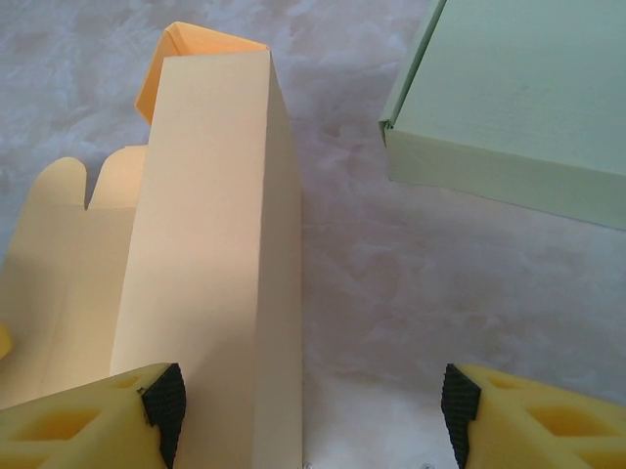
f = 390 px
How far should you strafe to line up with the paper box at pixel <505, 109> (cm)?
About 8.5 cm right.
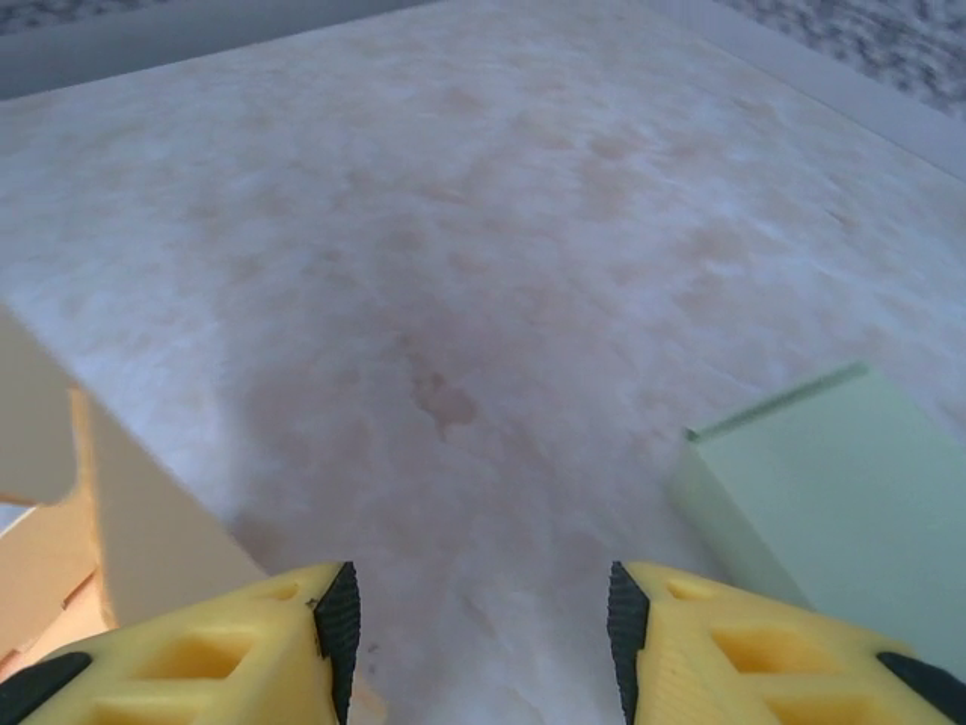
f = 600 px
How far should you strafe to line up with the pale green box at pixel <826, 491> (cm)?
About 14.0 cm right.
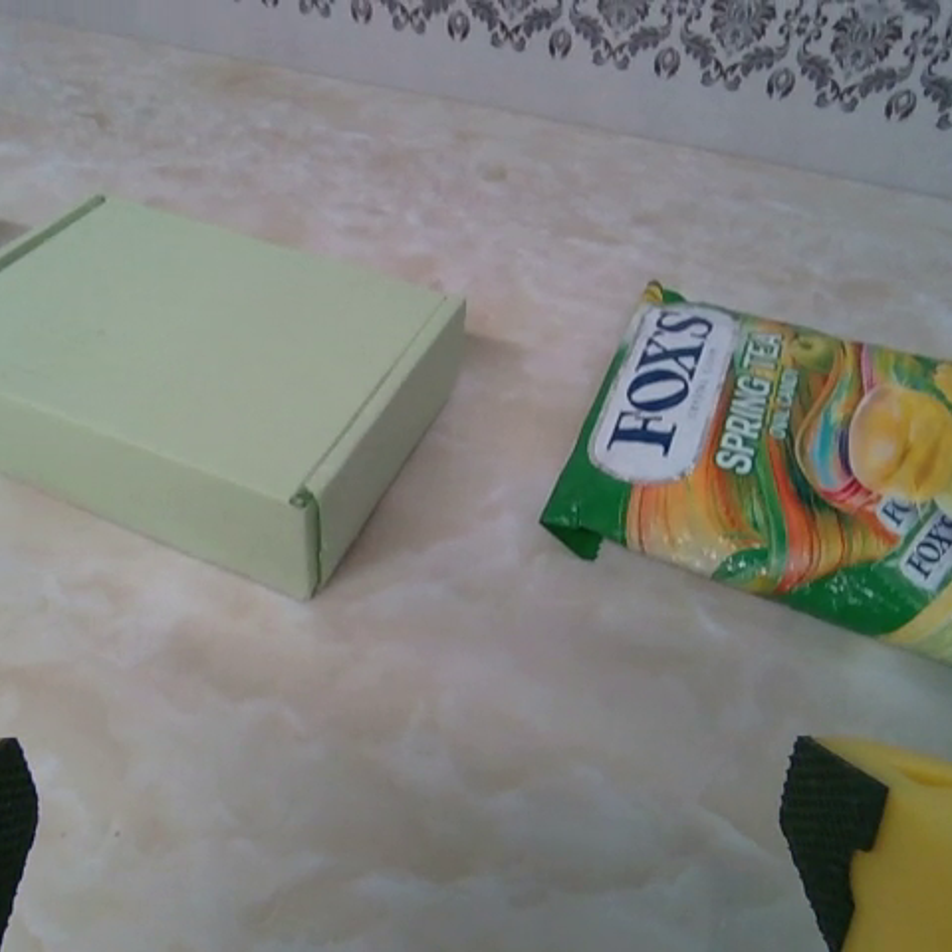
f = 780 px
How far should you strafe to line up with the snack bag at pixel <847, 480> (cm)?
About 13.0 cm right.
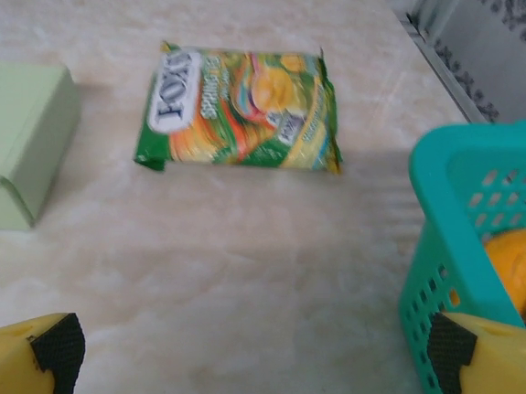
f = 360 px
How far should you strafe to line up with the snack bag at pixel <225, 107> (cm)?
About 2.1 cm left.
